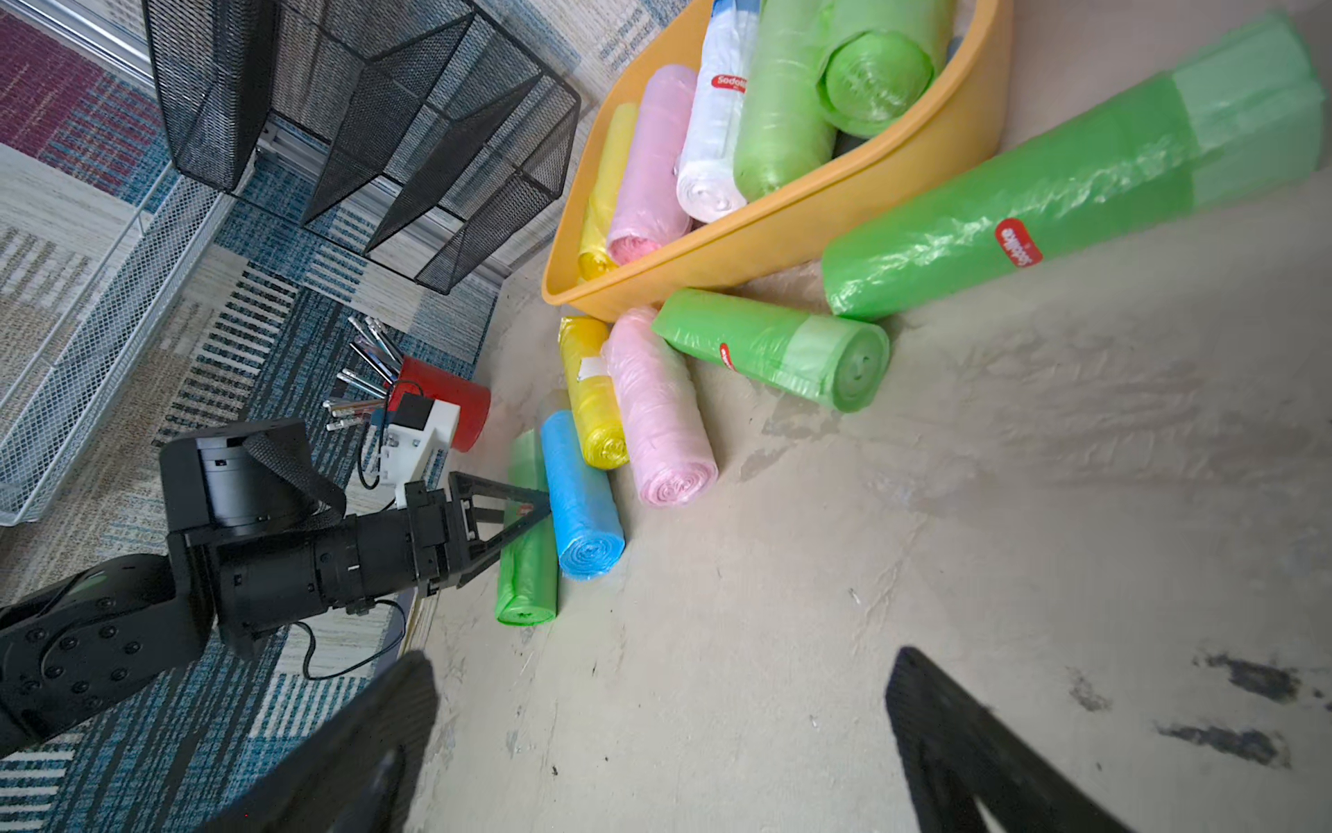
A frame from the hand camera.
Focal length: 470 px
Query: Do you know how wide the blue roll at pixel 590,533 is? (in cm) A rough figure will do.
Result: 4
Query: Would a 6 centimeters slot accommodate the green roll at pixel 821,357 widthwise? Write 1 for yes and 0 for no.
Result: 1
Query: In the real world, how long is the blue roll at pixel 590,533? (in cm) A rough figure will do.
Result: 13
Query: what is distance of the blue roll at pixel 590,533 to the camera
(in cm) A rough figure will do.
Result: 32
